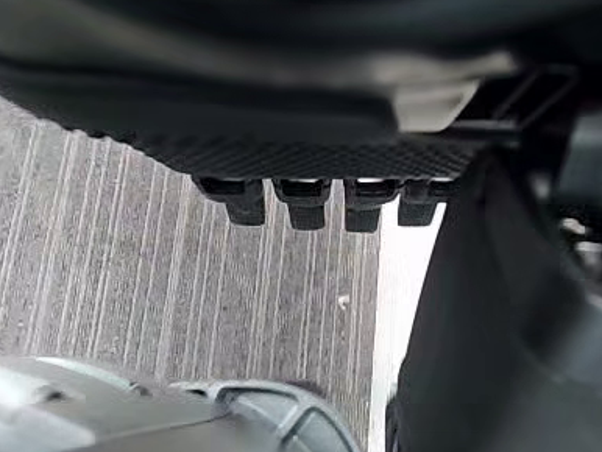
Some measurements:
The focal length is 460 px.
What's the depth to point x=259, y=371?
57.7 cm

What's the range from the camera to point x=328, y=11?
4.6 cm

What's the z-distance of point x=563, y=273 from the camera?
4.0 cm

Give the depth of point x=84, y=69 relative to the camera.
5.7 cm

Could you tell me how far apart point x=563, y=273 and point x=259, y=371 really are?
57.2 cm

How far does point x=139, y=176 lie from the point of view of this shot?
66.3 cm

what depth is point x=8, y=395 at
8.8 cm

